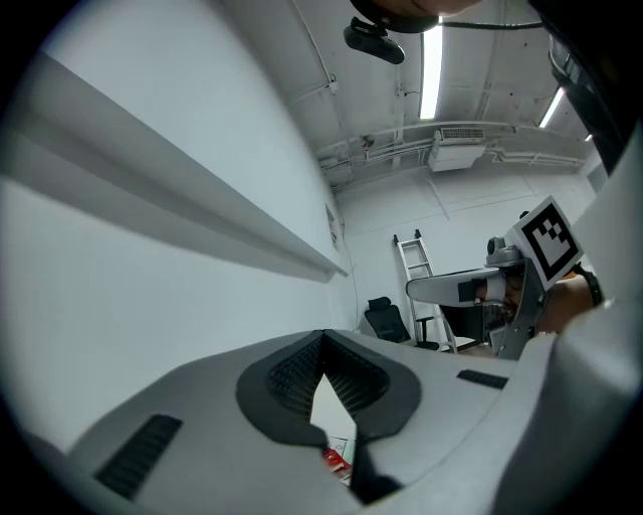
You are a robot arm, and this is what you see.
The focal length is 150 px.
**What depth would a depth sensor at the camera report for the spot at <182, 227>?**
The spot at <182, 227> sits about 37 centimetres away.

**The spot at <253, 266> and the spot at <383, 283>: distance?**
Just about 201 centimetres.

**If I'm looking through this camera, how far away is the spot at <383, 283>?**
The spot at <383, 283> sits about 219 centimetres away.

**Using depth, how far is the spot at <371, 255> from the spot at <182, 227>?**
About 234 centimetres apart.

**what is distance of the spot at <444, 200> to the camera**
219 centimetres.

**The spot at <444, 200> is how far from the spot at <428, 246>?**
Close to 99 centimetres.

